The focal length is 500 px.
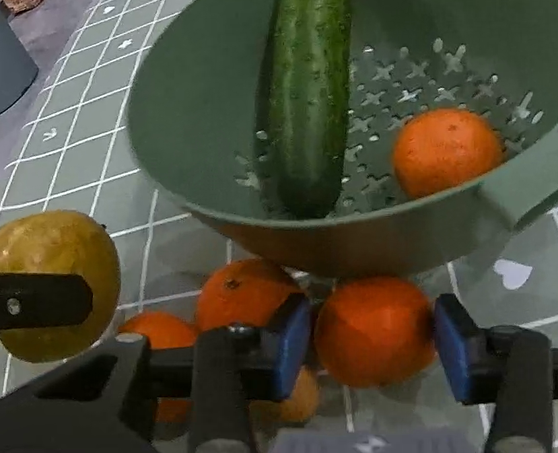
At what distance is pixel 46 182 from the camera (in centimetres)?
33.7

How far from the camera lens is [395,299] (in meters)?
0.14

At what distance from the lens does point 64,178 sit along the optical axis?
331 millimetres

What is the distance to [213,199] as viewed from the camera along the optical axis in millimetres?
213

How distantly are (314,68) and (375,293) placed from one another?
111 mm

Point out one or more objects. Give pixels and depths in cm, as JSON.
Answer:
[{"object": "tangerine", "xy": [375, 332], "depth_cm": 13.7}, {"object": "cucumber", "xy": [311, 70], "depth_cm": 21.2}]

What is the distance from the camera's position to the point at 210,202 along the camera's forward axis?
20.7cm

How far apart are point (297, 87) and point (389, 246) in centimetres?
9.9

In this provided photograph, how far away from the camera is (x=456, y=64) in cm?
25.3

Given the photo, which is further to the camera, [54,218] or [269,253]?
[54,218]

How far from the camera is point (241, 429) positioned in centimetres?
6.7

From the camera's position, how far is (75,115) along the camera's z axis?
1.229 feet

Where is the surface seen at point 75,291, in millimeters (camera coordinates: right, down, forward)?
(-74, 24, 171)

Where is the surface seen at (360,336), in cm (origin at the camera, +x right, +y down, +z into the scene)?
(2.2, 3.1, 13.9)

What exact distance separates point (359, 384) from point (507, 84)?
171 millimetres

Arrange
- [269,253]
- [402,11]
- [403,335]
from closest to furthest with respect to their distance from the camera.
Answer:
[403,335] → [269,253] → [402,11]

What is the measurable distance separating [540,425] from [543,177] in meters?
0.07

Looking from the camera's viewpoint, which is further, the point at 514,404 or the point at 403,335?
the point at 403,335
